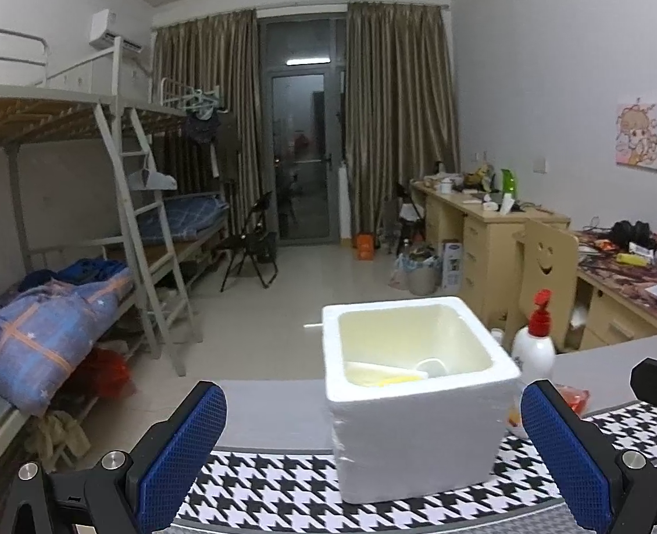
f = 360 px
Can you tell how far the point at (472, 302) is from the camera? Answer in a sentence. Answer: In camera coordinates, the point at (472, 302) has a depth of 205 cm.
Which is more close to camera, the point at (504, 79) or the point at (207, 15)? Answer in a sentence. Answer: The nearer to the camera, of the point at (504, 79) and the point at (207, 15), is the point at (504, 79).
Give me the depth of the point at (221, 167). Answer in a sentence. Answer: The depth at the point at (221, 167) is 330 cm.
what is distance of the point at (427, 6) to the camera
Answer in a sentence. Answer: The point at (427, 6) lies at roughly 309 cm from the camera.
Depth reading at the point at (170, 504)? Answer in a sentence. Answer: Measured from the camera, the point at (170, 504) is 7 cm away.
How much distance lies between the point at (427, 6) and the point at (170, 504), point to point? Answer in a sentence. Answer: The point at (427, 6) and the point at (170, 504) sit about 436 cm from each other.
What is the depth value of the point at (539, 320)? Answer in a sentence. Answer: In camera coordinates, the point at (539, 320) has a depth of 35 cm.
